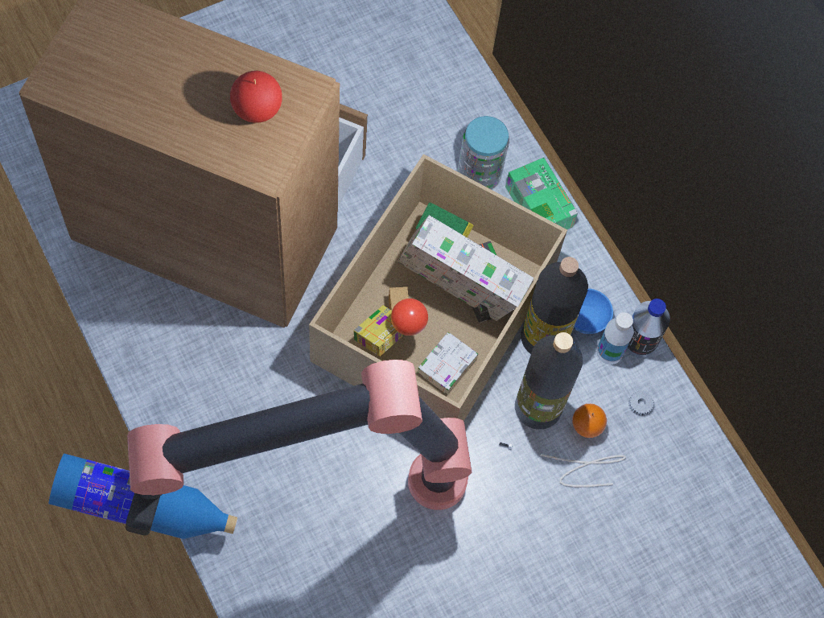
What's the depth of the bottle at [615, 339] in this frame? Roughly is fine. Answer in a sentence.
Answer:
The bottle at [615, 339] is at a depth of 2.6 m.
Where along the depth axis is the surface at [749, 427], counting from the camera? Roughly is fine. Answer in a sentence.
Answer:
From where the picture was taken, the surface at [749, 427] is about 3.3 m away.
What's the camera's distance to the ball at [409, 317]? Roughly is fine. Answer in a sentence.
Answer:
From the lens, the ball at [409, 317] is about 2.6 m away.
Which is nearest the camera out of the surface at [127, 35] and the surface at [501, 105]? Answer in a sentence.
Answer:
Of the surface at [127, 35] and the surface at [501, 105], nearest the camera position is the surface at [127, 35].
Report the depth value at the gear at [644, 398]. Roughly is fine. Answer in a sentence.
Answer:
The depth at the gear at [644, 398] is 2.7 m.
In three-dimensional space, how far apart are the gear at [644, 398] and the ball at [409, 317]? Roughly is fine. Answer in a sentence.
Answer:
The segment joining the gear at [644, 398] and the ball at [409, 317] has a length of 0.5 m.
The surface at [739, 587] is how far from the camera? Roughly is fine. Answer in a sentence.
Answer:
The z-distance from the camera to the surface at [739, 587] is 2.5 m.
From where this photo was taken, how far away is the surface at [401, 443]? Roughly is fine. Answer in a sentence.
Answer:
The surface at [401, 443] is at a depth of 2.6 m.
